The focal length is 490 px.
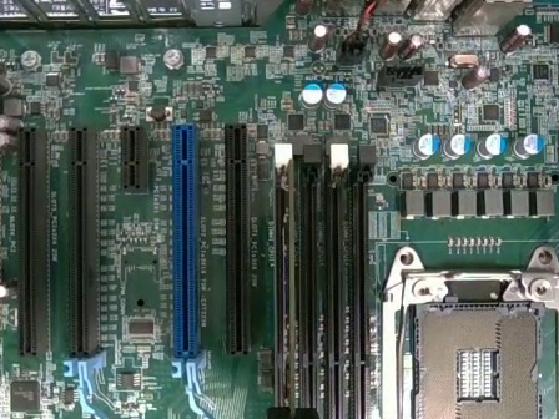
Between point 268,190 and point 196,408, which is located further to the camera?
point 268,190

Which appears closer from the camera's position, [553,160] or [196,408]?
[196,408]

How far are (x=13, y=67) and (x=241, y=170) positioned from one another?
10.4 cm

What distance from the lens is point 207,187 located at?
0.200 metres

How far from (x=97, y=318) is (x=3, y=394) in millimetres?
51

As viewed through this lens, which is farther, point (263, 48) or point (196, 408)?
point (263, 48)

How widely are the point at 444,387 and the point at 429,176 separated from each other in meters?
0.085

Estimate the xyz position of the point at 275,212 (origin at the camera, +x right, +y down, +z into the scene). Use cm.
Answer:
(-0.2, 0.1, 19.9)

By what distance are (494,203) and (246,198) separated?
99mm

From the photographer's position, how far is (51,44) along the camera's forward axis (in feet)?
0.662

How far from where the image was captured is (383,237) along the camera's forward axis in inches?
7.93

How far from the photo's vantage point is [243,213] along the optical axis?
0.196 m

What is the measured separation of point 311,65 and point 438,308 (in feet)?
0.366

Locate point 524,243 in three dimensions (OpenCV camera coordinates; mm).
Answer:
(100, 14, 204)

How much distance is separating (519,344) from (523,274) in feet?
0.093

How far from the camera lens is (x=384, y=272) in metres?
0.200

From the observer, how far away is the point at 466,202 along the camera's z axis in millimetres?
201

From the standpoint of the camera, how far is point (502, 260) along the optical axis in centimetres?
20.3

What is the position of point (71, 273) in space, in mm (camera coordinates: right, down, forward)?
(-83, 26, 190)

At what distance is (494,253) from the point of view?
0.666 feet

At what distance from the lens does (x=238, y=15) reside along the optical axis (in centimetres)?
19.8
